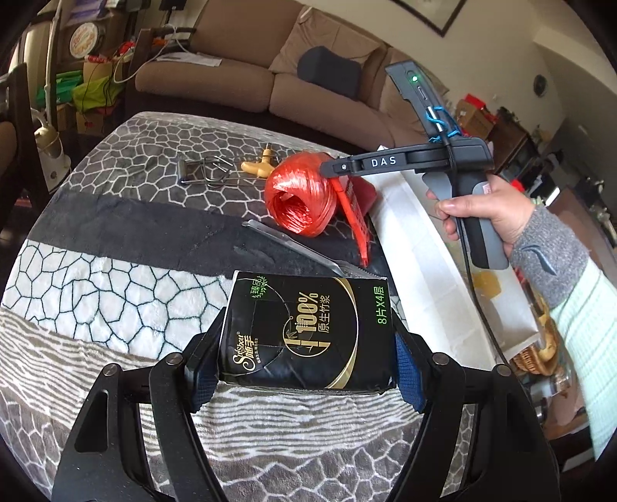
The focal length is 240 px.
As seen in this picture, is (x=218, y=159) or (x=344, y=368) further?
(x=218, y=159)

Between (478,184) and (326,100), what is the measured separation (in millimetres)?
976

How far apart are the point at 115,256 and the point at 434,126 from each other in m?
0.322

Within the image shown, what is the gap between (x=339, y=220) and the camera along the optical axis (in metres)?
0.374

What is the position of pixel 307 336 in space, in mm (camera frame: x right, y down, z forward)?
(0, 35, 91)

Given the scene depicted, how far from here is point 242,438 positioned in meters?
0.144

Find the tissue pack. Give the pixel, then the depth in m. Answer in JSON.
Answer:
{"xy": [308, 328], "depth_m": 0.093}

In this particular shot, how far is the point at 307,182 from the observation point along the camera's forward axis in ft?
0.827

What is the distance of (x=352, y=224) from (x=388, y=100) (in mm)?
1407

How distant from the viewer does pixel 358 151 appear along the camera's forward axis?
102.2 centimetres

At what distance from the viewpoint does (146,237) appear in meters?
0.220

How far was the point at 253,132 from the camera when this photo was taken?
451mm

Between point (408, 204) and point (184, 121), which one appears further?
point (184, 121)

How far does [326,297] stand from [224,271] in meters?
0.166

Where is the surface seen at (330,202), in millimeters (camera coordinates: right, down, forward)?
(27, -53, 269)

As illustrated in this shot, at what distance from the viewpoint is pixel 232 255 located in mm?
255

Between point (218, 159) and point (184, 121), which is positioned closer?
point (218, 159)

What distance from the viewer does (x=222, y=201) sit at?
299mm
